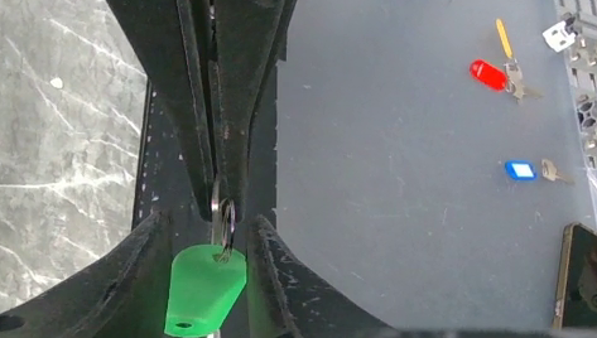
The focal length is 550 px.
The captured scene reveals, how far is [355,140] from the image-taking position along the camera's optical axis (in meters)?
0.53

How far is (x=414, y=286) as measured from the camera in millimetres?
510

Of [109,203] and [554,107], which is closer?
[109,203]

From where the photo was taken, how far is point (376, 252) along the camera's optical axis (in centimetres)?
50.3

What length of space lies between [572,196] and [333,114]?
0.30 metres

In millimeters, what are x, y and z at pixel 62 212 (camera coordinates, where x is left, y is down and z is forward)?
(178, 33, 393)

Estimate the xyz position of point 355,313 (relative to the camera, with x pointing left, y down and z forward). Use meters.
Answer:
(-0.008, 0.022, 0.086)

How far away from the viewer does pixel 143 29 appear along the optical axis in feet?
0.39

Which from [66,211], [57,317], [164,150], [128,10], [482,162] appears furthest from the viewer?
[482,162]

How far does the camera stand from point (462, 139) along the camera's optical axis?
1.942 feet

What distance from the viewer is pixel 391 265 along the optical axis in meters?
0.51

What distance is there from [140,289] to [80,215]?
0.33m

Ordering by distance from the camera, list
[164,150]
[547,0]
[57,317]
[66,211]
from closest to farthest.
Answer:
[57,317] < [66,211] < [164,150] < [547,0]

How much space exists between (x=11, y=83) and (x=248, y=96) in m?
0.35

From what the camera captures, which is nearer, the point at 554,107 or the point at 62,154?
the point at 62,154

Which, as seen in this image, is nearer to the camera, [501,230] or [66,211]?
[66,211]

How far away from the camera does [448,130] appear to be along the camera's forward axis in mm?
586

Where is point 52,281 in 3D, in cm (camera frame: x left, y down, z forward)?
(17.8, 8.2, 37.6)

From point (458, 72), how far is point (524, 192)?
0.476 feet

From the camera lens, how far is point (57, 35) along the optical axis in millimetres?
432

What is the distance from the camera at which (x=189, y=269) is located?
0.15 meters

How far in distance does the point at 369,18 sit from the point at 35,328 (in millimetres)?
556

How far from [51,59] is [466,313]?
0.43 m
